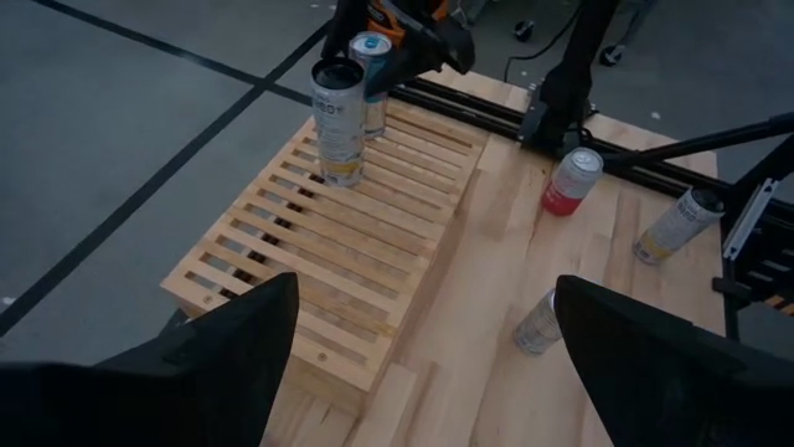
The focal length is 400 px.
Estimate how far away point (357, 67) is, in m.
0.431
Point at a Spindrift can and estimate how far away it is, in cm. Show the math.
Location: (579, 169)
Edges: (549, 210), (593, 152)
Apparent span = sqrt((593 - 549)^2 + (210 - 152)^2) = 73 px
Real span: about 12.7 cm
Distance = focal length * real span / apparent span = 400 * 12.7 / 73 = 69.6 cm
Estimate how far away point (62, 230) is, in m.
1.541
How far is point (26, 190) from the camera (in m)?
1.629
